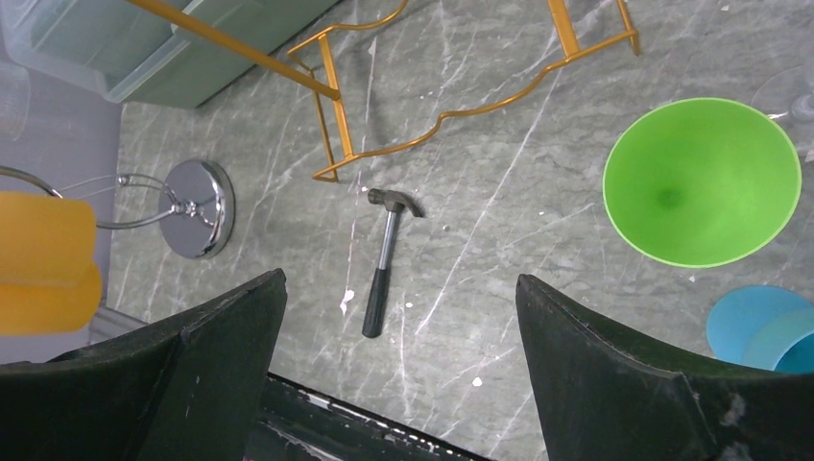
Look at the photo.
Is the small hammer @ (391,199) within a radius of 130 mm around the gripper fingertips? Write 1 for yes and 0 for no.

0

